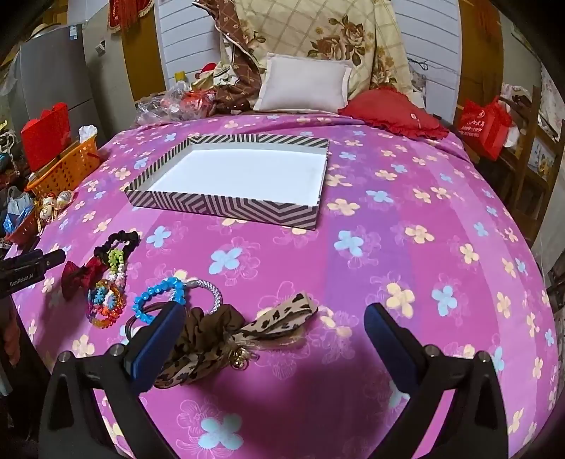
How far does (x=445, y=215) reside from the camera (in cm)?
26.8

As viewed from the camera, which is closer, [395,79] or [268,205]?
[268,205]

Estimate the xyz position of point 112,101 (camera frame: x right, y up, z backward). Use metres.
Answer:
(-1.290, 1.135, -1.100)

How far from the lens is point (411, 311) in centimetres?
17.6

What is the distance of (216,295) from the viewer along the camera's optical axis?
203 mm

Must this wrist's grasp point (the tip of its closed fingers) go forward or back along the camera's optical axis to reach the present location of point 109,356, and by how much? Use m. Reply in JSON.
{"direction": "back", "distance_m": 0.075}

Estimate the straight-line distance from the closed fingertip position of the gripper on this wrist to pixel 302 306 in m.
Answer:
0.026

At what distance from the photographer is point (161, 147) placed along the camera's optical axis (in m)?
0.547

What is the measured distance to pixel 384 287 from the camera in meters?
0.199

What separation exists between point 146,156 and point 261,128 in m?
0.343

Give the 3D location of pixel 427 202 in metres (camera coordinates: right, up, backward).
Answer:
(0.263, 0.067, -0.293)

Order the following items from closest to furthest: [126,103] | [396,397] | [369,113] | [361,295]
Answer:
[396,397]
[361,295]
[369,113]
[126,103]

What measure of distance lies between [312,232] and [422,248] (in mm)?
148

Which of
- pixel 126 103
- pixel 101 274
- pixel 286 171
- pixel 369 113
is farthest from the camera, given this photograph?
pixel 126 103

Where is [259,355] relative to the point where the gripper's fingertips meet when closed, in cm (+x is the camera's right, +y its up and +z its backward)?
(-1.2, -6.0, -3.5)

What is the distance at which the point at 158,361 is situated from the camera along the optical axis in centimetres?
7.1

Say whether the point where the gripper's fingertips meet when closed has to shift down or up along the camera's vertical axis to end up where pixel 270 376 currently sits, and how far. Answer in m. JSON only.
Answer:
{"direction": "down", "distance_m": 0.073}

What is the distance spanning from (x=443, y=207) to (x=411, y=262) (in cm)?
16.9

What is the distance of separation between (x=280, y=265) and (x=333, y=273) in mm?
57

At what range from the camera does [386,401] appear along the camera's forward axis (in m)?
0.123

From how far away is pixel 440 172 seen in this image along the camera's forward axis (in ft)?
1.205

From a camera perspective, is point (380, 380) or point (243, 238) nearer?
point (380, 380)

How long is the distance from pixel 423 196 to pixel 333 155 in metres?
0.197

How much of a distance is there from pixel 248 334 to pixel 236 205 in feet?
0.526

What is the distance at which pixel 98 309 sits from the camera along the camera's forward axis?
0.186 m

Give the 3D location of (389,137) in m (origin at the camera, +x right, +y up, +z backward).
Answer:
(0.334, 0.297, -0.499)

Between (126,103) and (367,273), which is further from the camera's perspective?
(126,103)
